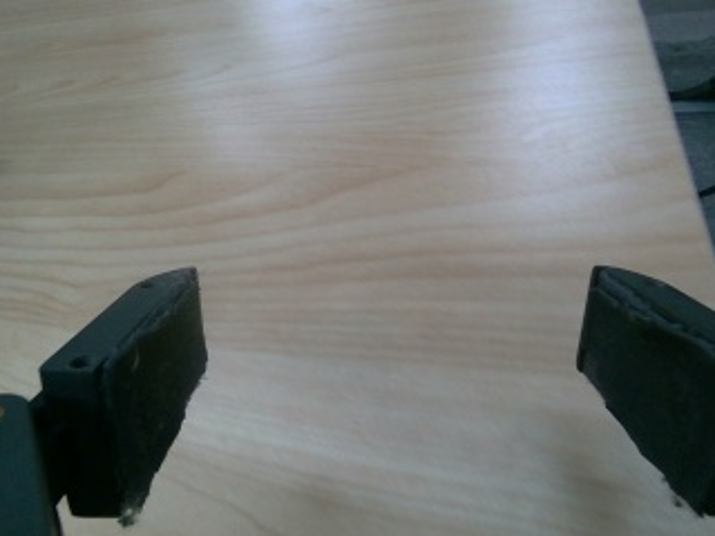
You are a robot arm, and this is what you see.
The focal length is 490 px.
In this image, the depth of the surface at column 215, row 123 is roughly 10 inches.
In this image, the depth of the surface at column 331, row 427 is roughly 5 inches.
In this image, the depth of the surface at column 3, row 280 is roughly 8 inches.
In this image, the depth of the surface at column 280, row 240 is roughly 7 inches.
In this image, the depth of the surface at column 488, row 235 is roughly 6 inches.
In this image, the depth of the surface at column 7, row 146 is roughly 11 inches.
